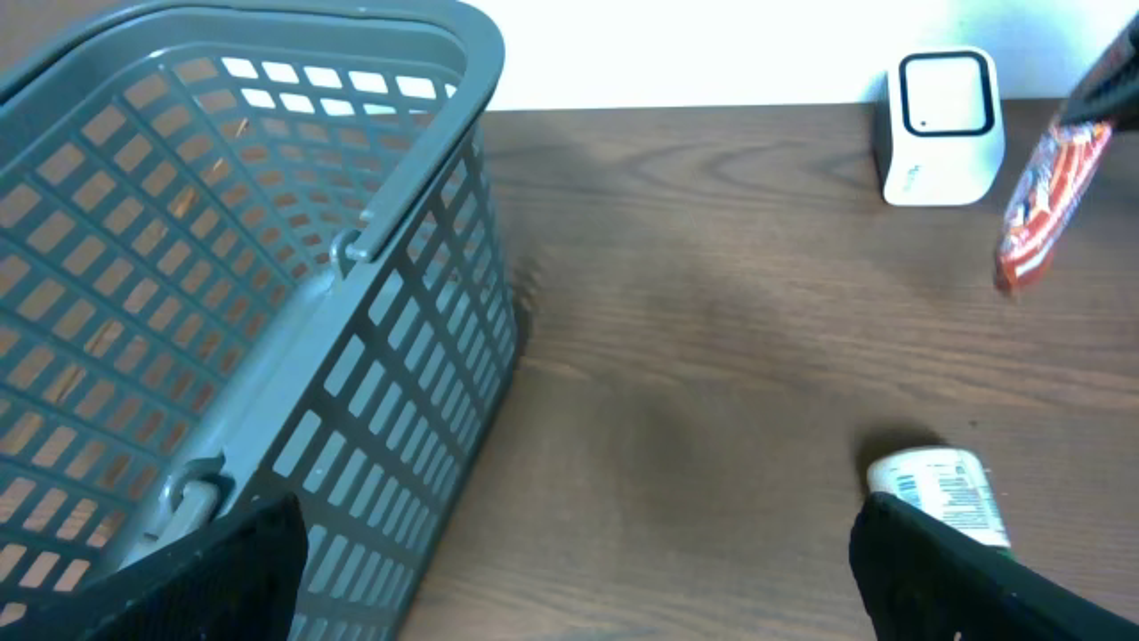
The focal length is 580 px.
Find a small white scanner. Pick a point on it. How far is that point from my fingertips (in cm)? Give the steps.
Where the fingertips would meet: pixel (568, 525), depth ≈ 9.5 cm
Small white scanner: pixel (938, 123), depth ≈ 49.2 cm
Forward = object depth - fingertip depth = 49.2 - 9.5 = 39.7 cm
Right of the fingertips ≈ 31.4 cm
Down from the fingertips ≈ -20.3 cm
Straight-line distance = √(forward² + right² + down²) = √(39.7² + 31.4² + (-20.3)²) = 54.5 cm
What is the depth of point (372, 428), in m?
0.284
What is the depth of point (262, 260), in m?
0.512
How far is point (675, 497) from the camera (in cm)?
42.7
